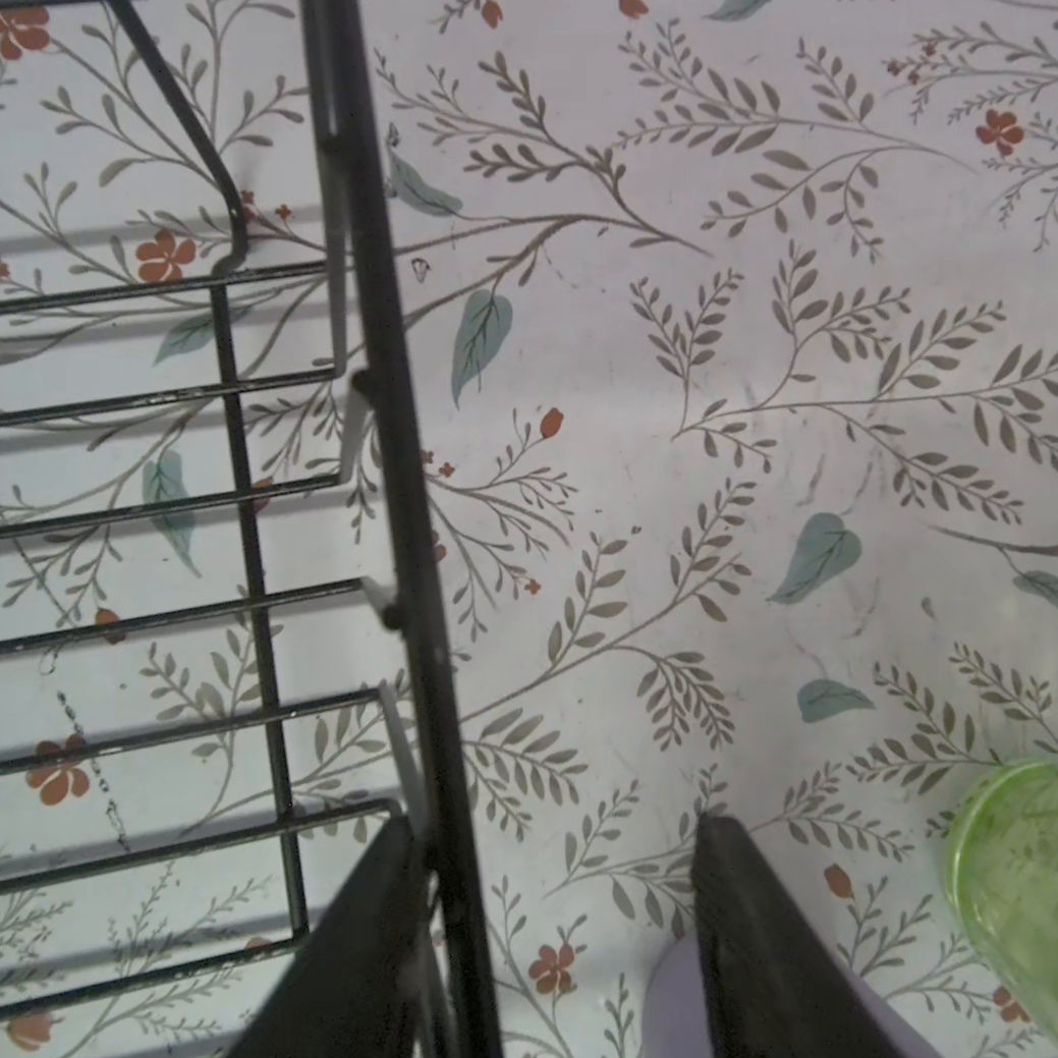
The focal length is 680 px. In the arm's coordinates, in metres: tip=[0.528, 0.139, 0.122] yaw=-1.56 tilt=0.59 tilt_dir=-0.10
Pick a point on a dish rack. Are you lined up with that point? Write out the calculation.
Dish rack: at (424, 845)
Spot straight below the gripper: (531, 701)
Gap right in the image ≈ -0.016 m
Gap up in the image ≈ 0.006 m, after correcting for the viewing angle (in raw pixels, the point is below the landing spot)
Image right, in the arm's axes = (cos(yaw), sin(yaw)) = (cos(-1.56), sin(-1.56)) = (0.011, -1.000)
Image up, in the arm's axes = (-sin(yaw), cos(yaw)) = (1.000, 0.011)
Move = gap right * image right + gap up * image up = -0.016 * (0.011, -1.000) + 0.006 * (1.000, 0.011) = (0.006, 0.016) m
Goal = tip + move = (0.528, 0.139) + (0.006, 0.016) = (0.534, 0.155) m
Distance to move = sqrt(0.006^2 + 0.016^2) = 0.017 m
Lined up (within 0.02 m)? 0.017 < 0.02, so yes
